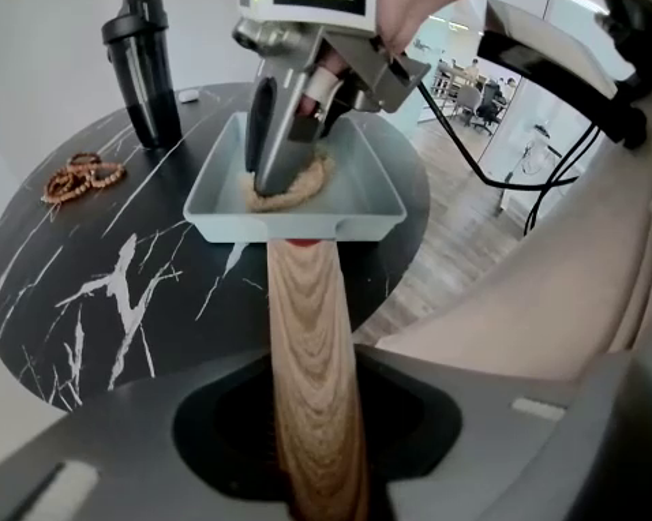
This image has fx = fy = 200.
What's the 3D distance the point at (194, 258) to the point at (139, 207)? Answer in centimeters.
10.4 centimeters.
camera to the spot located at (359, 207) distance pls
Answer in centimeters.
19.7 centimeters.
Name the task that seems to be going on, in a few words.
handling a beige loop in a tray
Give me the depth of the point at (194, 258). Answer in centimeters.
14.6 centimeters.
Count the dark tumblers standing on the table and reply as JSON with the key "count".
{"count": 1}
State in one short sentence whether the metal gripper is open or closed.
The gripper looks mostly closed.
distance from the spot located at (359, 207) to the point at (446, 108)? Answer in centimeters.
418.9 centimeters.
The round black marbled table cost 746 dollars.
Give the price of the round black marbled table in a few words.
746 dollars
